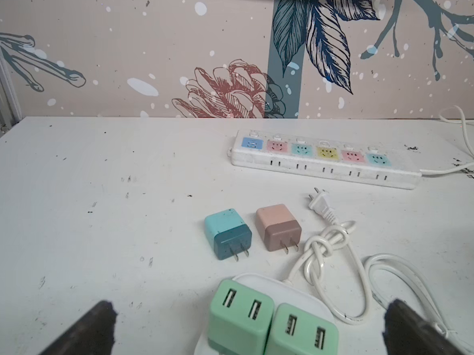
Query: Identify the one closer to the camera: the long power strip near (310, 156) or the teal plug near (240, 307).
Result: teal plug
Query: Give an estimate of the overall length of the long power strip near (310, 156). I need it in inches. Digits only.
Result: 11.8
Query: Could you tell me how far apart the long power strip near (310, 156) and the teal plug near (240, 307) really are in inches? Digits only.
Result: 11.7
